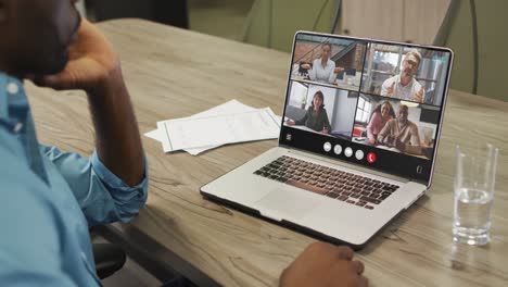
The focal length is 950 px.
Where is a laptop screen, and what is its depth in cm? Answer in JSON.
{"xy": [366, 102], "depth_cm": 174.1}
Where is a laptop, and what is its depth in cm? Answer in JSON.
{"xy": [346, 138], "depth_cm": 177.5}
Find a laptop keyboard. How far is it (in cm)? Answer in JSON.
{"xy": [328, 182], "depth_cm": 172.7}
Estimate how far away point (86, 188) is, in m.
1.728
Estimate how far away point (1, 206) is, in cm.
128.3
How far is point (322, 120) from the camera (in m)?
1.801
